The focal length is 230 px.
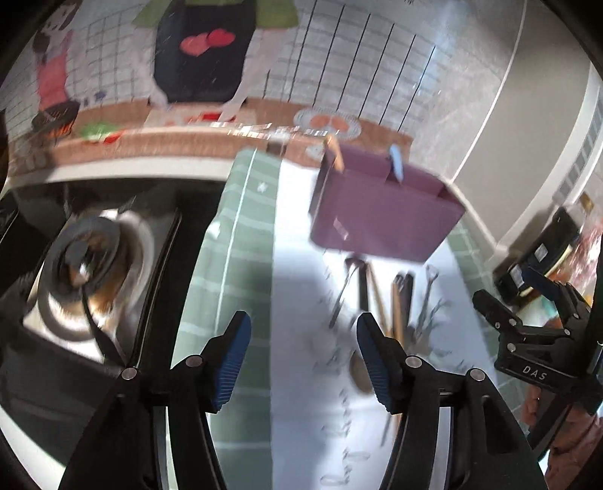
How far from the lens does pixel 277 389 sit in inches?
6.69

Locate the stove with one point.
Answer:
(86,264)

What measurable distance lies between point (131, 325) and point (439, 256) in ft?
1.385

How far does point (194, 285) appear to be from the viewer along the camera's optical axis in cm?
19.8

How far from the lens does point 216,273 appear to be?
219 millimetres

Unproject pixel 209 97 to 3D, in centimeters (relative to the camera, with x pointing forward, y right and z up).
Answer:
(29.1, -15.1, 25.6)

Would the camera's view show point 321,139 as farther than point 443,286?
Yes

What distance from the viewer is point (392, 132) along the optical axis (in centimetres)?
36.1

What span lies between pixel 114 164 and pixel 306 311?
17.47 inches

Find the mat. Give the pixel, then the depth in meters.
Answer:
[294,264], 0.261 meters

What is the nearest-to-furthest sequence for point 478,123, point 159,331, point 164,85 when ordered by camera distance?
point 159,331 → point 164,85 → point 478,123

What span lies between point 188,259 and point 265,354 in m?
0.128

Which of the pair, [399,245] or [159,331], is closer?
[159,331]

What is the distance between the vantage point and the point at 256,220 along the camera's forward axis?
0.282 meters

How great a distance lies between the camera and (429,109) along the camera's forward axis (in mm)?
315

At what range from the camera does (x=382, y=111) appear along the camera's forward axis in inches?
12.97

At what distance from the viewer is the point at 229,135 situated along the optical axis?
343mm

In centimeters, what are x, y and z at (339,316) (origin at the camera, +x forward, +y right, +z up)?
(23.4, 3.9, -6.4)

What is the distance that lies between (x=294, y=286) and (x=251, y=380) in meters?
0.108
